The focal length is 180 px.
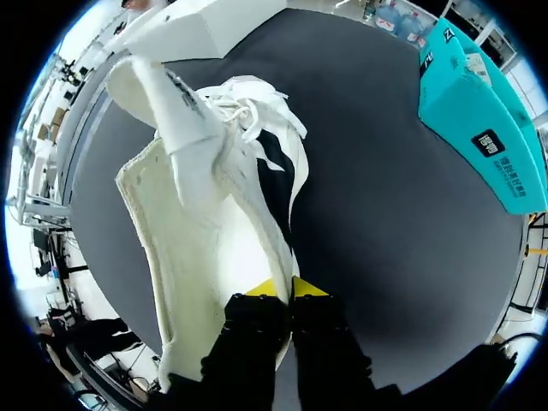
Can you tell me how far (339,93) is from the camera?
232 millimetres

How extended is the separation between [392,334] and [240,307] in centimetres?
27.3

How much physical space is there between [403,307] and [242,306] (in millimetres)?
256

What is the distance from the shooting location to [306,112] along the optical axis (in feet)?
0.769

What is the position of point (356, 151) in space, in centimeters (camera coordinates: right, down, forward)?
(9.6, -8.2, 22.4)

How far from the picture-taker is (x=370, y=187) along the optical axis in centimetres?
22.0

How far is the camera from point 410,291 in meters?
0.203

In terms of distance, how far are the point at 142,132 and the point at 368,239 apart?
1.542 ft

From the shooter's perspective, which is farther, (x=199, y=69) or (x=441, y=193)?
(x=199, y=69)

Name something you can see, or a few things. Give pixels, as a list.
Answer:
- shoe (205,197)

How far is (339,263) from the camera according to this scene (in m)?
0.218

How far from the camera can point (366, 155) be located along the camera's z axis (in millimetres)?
223

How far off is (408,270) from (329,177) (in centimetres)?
17.8

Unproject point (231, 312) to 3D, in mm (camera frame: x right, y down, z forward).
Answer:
(-27, 49, 74)

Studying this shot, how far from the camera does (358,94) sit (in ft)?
0.751

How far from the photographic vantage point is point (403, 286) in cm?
20.5
